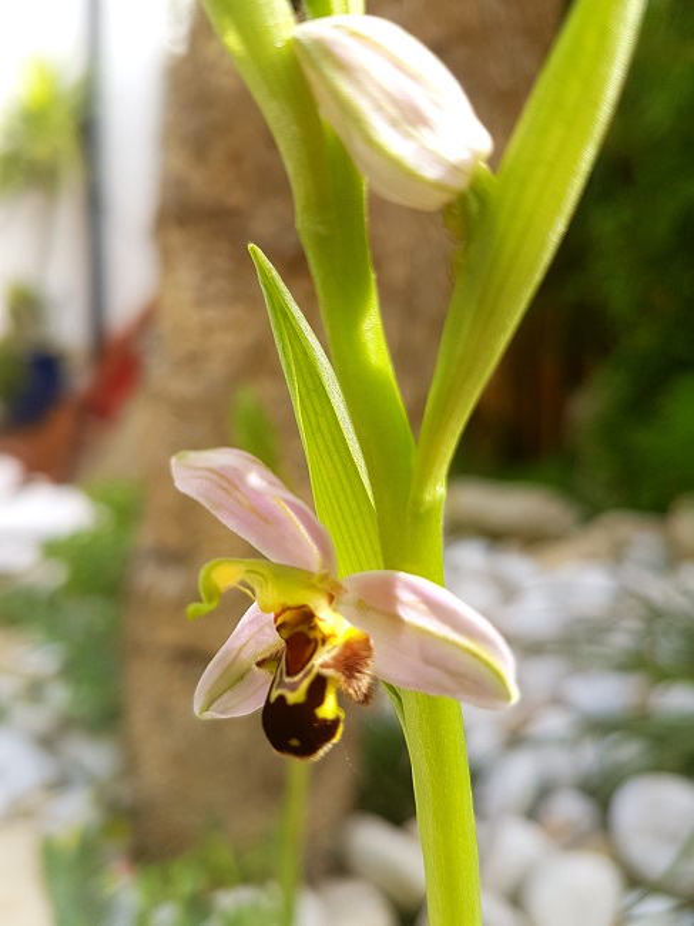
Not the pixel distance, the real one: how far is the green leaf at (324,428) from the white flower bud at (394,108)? about 2.3 centimetres
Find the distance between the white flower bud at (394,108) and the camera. about 10.8 centimetres
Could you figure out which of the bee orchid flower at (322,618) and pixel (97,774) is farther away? pixel (97,774)
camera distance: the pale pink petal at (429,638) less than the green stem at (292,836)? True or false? true
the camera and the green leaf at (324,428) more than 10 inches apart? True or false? false
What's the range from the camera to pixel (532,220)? about 11.2 centimetres
